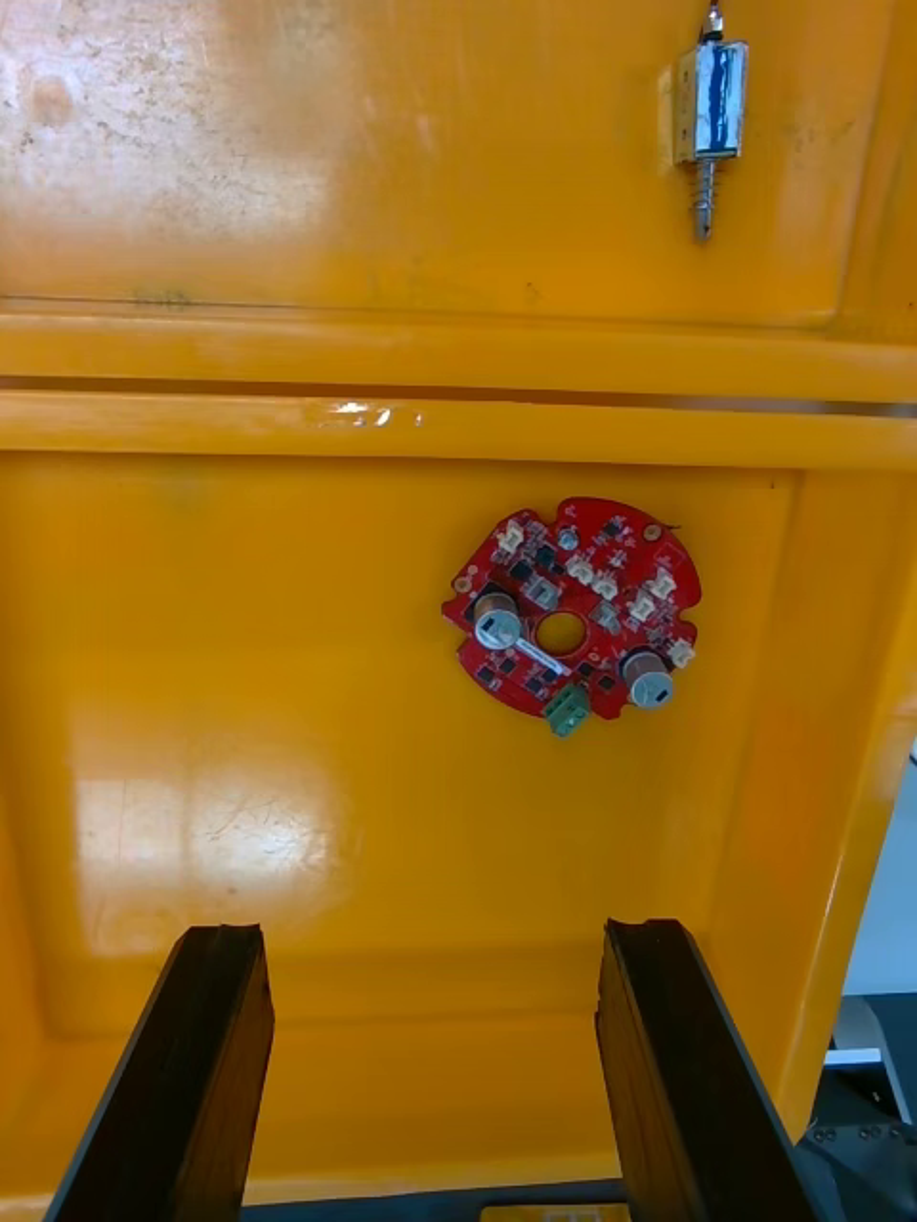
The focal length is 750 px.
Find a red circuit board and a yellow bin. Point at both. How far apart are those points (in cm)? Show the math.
Red circuit board: pixel (631, 548), depth ≈ 26.6 cm
Yellow bin: pixel (262, 350), depth ≈ 19.1 cm
Gap in the image plane ≈ 12.2 cm
Depth gap = 26.6 − 19.1 = 7.5 cm
Straight-line distance = √(gap in the image plane² + depth gap²) = √(12.2² + 7.5²) = 14.3 cm
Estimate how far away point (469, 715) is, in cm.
29.8
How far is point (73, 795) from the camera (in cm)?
29.6
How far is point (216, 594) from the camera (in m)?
0.272
